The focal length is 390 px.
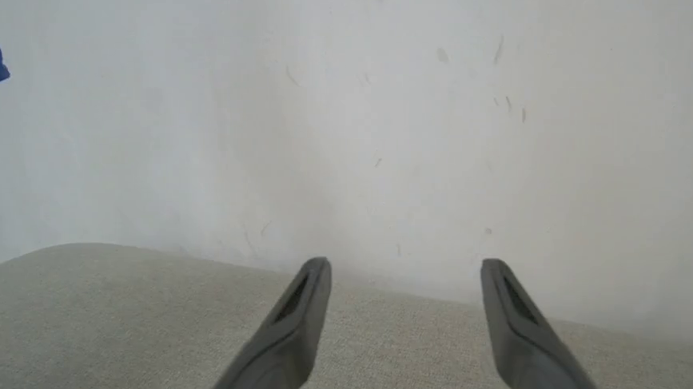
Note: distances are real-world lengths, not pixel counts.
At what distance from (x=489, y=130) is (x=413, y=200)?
0.431ft

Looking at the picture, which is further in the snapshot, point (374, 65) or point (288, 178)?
point (288, 178)

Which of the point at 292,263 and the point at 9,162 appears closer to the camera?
the point at 292,263

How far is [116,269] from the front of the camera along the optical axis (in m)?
0.53

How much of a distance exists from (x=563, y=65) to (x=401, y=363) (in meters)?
0.34

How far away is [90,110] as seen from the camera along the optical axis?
742mm

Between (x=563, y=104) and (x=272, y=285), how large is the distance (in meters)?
0.39

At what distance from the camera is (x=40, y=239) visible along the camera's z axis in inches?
37.29

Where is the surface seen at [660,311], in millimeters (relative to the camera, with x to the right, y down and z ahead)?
(381, 139, 411)

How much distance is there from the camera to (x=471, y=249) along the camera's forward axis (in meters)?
0.50

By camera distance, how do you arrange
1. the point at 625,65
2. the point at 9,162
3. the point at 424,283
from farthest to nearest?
the point at 9,162
the point at 424,283
the point at 625,65

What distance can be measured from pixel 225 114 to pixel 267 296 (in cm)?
29.8

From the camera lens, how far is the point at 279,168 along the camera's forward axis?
0.60 m

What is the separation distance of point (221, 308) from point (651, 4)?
0.52m

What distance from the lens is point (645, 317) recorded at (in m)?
0.42

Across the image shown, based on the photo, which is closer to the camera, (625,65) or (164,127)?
(625,65)

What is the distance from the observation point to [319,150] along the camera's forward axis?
1.853 ft

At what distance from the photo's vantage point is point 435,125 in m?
0.48

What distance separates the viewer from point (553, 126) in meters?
0.42

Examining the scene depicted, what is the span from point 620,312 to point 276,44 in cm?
55.3

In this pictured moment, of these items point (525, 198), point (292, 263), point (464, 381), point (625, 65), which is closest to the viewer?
point (464, 381)

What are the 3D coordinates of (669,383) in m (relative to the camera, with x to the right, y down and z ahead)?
(0.258, 0.149, 0.261)

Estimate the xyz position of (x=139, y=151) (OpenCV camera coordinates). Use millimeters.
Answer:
(-335, -67, 720)
